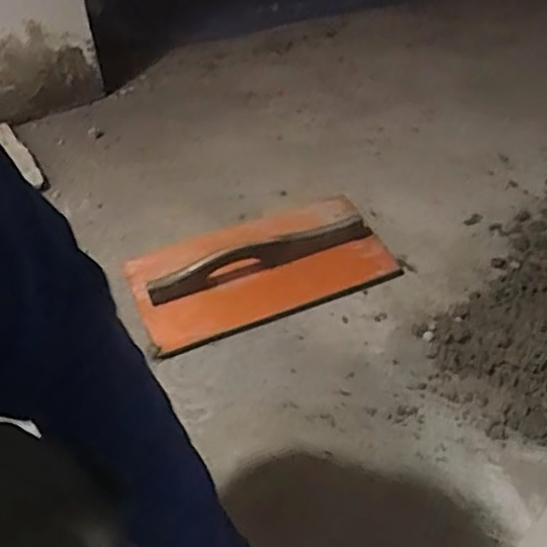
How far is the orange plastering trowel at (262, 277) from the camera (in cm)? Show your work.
Edges: (138, 316), (373, 233)
Physical size: about 32.2 cm
Size in pixels = sqrt((373 - 138)^2 + (316 - 233)^2) = 249 px
Focal length: about 660 px
Depth = focal length * physical size / size in pixels = 660 * 32.2 / 249 = 85.3 cm
